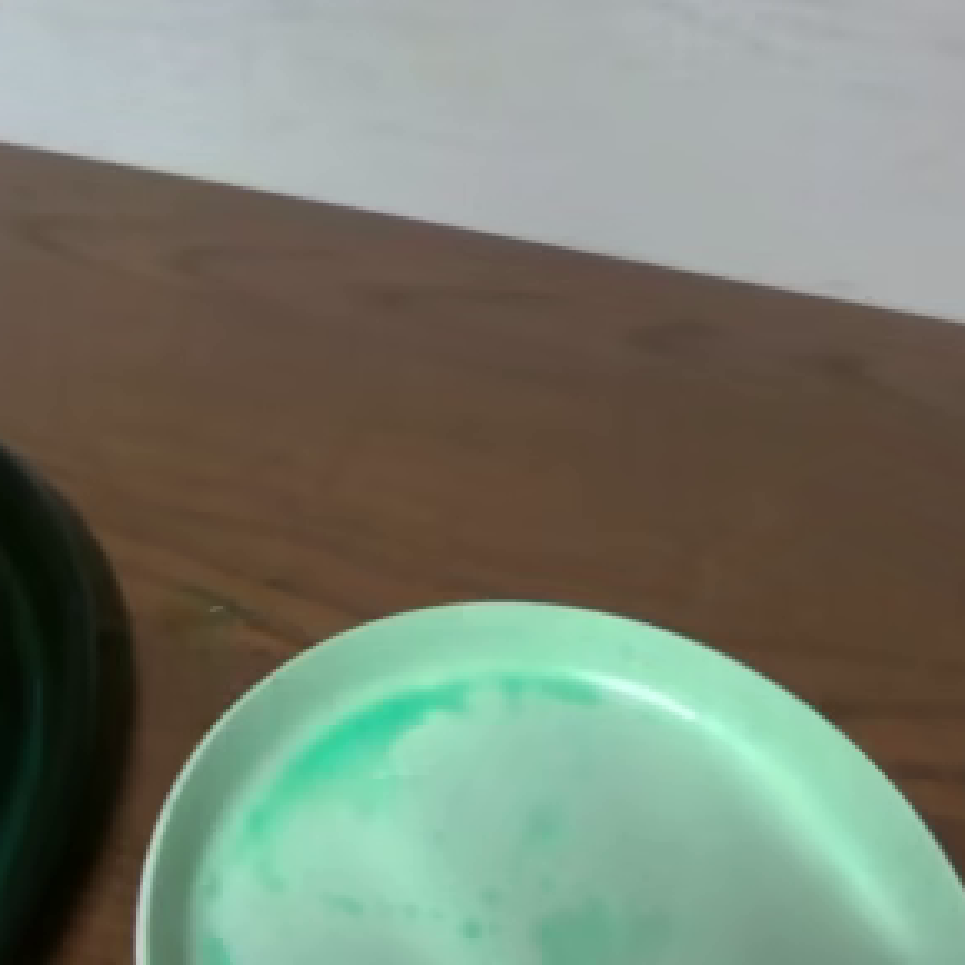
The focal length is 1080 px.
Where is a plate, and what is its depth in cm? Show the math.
Location: (514, 783)
Opposite edges: (178, 783), (890, 783)
Size in pixels = 890 - 178 = 712 px
Real size ≈ 18.2 cm
Depth = focal length × real size / size in pixels = 1080 × 18.2 / 712 = 27.6 cm
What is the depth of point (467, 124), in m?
0.598
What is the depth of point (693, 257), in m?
0.605
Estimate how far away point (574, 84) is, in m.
0.575
